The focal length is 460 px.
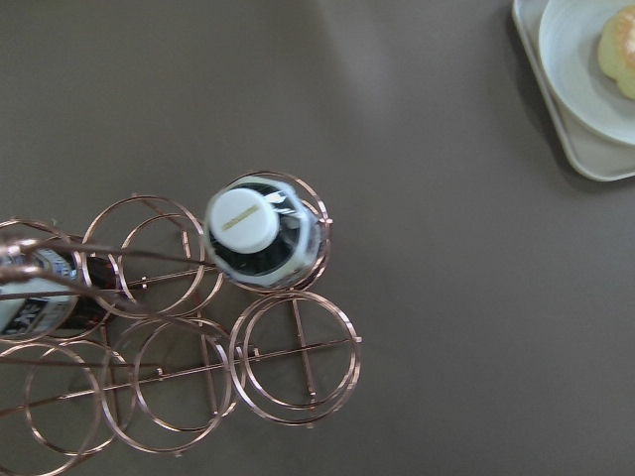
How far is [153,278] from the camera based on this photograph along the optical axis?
43.2 centimetres

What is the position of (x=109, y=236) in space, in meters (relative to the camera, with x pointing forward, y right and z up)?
(0.439, -0.198, 0.004)

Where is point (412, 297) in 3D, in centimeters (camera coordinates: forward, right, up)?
(42.5, 8.7, -5.3)

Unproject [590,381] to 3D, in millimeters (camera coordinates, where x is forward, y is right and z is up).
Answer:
(409, 242, -125)

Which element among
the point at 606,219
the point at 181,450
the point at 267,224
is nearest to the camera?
the point at 267,224

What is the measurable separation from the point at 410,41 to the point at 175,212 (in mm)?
292

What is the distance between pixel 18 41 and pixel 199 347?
37.2cm

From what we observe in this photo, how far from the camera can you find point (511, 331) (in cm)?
41.8

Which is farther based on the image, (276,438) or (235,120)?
(235,120)

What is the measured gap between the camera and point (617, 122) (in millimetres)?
447

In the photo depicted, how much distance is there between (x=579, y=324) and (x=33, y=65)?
1.940 feet

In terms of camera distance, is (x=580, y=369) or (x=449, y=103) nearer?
(x=580, y=369)

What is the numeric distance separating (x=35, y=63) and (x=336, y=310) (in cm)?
39.7

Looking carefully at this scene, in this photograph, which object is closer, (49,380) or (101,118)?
(49,380)

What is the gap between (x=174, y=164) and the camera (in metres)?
0.451

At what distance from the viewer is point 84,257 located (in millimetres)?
341

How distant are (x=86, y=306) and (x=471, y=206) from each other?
1.127ft

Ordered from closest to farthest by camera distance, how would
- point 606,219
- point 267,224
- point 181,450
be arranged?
point 267,224 < point 181,450 < point 606,219

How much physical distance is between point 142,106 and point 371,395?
355 mm

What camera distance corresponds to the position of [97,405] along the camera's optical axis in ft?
1.336

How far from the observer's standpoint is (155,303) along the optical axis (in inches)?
16.87

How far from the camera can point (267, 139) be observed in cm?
45.4

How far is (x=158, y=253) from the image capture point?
0.435 metres
